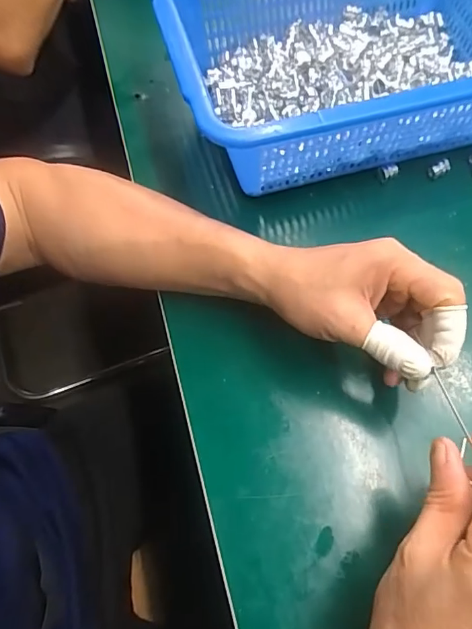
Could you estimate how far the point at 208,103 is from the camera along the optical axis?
0.351 meters

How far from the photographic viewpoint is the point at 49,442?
53.2 centimetres

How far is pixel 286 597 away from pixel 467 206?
34.9cm

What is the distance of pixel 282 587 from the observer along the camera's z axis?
0.274 m

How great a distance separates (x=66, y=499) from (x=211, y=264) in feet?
1.101

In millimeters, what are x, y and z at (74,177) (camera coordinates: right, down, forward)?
(-118, -98, 378)

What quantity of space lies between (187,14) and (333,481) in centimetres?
41.8

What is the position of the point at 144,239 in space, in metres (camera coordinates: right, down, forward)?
(-0.063, -0.050, 0.350)

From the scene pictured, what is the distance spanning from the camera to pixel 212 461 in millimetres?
316

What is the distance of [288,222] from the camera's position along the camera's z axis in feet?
1.435

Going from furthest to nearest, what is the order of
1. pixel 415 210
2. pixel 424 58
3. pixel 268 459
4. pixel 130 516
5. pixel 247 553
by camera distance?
pixel 130 516, pixel 424 58, pixel 415 210, pixel 268 459, pixel 247 553

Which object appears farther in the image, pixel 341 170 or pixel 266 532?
pixel 341 170

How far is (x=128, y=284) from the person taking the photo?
37.9 cm

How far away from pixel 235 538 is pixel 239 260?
0.182 m

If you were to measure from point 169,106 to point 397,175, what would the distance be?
227mm

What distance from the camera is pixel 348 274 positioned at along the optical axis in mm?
286

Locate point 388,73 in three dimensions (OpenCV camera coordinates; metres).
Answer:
(0.139, -0.210, 0.442)

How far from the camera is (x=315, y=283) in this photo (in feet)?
0.965

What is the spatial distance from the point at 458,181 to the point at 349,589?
1.153 feet

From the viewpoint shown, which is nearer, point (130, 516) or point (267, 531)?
point (267, 531)

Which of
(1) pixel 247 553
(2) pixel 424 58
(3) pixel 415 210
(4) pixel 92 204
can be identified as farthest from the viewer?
(2) pixel 424 58

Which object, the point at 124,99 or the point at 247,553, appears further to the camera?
the point at 124,99

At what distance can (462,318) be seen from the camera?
0.269 metres
